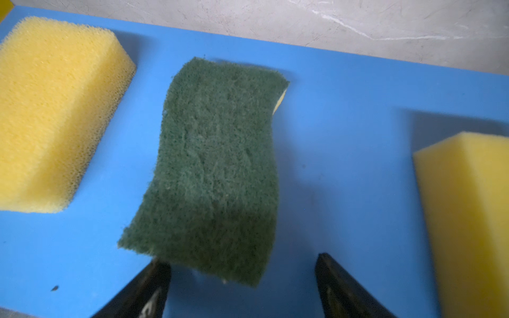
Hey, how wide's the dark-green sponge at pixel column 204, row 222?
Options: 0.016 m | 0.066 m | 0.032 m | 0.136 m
0.066 m
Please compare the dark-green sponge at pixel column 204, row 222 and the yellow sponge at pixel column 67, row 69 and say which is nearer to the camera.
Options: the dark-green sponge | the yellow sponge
the dark-green sponge
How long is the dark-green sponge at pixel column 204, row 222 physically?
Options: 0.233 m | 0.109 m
0.109 m
